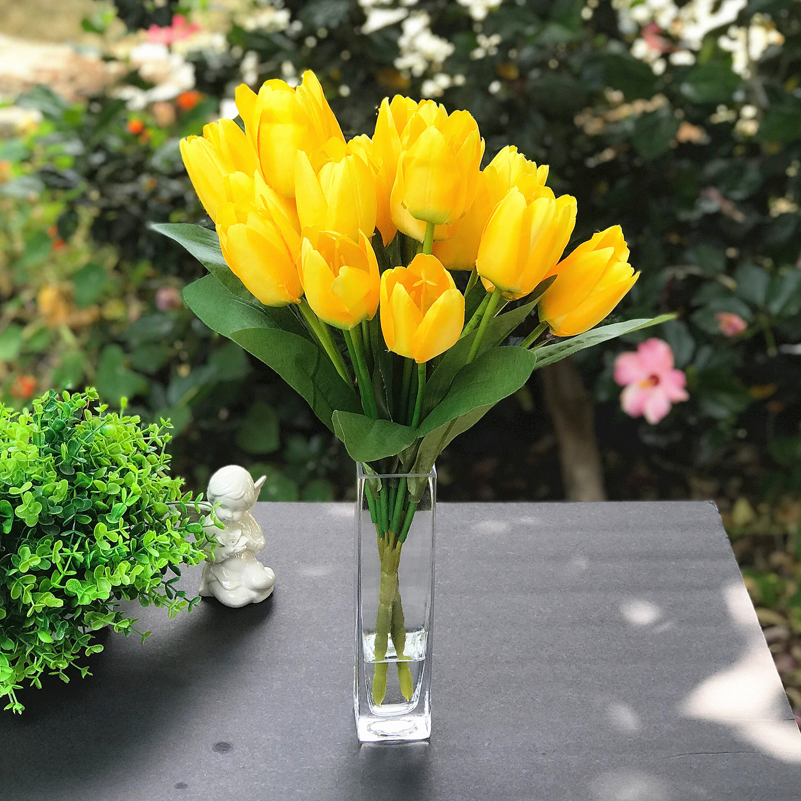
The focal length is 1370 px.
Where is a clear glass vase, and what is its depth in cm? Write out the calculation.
Location: (394, 606)
Edge pixels: (389, 741), (397, 474)
Span in pixels = √((397 − 389)² + (741 − 474)²) = 267 px
Actual span ≈ 20.3 cm
Distance from the camera = focal length × actual span ÷ span in pixels = 1370 × 20.3 ÷ 267 = 104.2 cm
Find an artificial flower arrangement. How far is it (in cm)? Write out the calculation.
Location: (392, 283)
Edge pixels: (243, 86), (483, 413)
Span in pixels = √((483 − 243)² + (413 − 86)²) = 406 px
Actual span ≈ 27.4 cm
Distance from the camera = focal length × actual span ÷ span in pixels = 1370 × 27.4 ÷ 406 = 92.5 cm
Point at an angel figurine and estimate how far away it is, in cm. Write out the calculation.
Location: (235, 541)
Edge pixels: (231, 465), (239, 606)
Span in pixels = √((239 − 231)² + (606 − 465)²) = 141 px
Actual span ≈ 12.3 cm
Distance from the camera = focal length × actual span ÷ span in pixels = 1370 × 12.3 ÷ 141 = 119.5 cm
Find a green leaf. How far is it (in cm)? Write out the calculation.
Location: (273, 348)
Edge pixels: (190, 283), (358, 410)
Span in pixels = √((358 − 190)² + (410 − 283)²) = 211 px
Actual span ≈ 15.0 cm
Distance from the camera = focal length × actual span ÷ span in pixels = 1370 × 15.0 ÷ 211 = 97.4 cm
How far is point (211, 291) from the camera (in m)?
1.010
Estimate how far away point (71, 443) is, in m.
1.075
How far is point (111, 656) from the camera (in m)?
1.151
